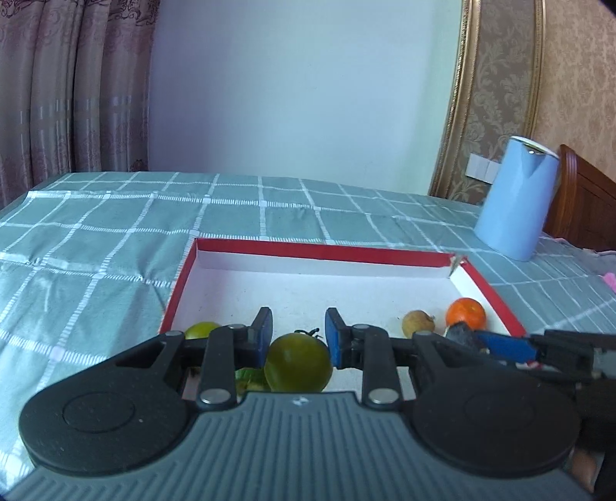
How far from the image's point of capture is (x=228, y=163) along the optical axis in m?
1.137

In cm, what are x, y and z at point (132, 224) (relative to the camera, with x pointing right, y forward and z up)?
(-22.8, 34.2, 2.7)

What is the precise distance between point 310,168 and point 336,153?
12.2 cm

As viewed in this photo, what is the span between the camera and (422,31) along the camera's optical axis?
2.619ft

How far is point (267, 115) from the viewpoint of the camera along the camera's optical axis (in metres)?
1.035

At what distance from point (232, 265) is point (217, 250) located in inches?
0.85

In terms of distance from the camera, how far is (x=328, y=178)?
1126mm

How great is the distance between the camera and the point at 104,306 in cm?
20.9

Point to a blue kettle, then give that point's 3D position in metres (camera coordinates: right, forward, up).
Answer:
(516, 198), at (0.412, 0.428, 0.086)

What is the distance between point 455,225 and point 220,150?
0.938 metres

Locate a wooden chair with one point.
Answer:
(585, 204)

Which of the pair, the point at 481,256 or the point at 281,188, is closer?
the point at 481,256

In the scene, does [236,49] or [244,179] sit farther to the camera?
[236,49]

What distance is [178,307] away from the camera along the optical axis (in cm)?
20.7

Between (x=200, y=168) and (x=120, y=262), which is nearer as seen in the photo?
(x=120, y=262)

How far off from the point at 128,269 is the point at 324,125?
0.948 m

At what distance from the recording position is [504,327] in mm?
237

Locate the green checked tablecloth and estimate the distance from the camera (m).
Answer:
[96,231], 0.310 m

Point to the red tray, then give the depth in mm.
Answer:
(319,250), 302 mm

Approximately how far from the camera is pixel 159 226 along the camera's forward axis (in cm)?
35.1

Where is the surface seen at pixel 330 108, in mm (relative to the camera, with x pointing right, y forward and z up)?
(115, 1000, 511)

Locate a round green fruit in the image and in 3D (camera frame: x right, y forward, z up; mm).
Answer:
(298, 362), at (-1, 126, -55)
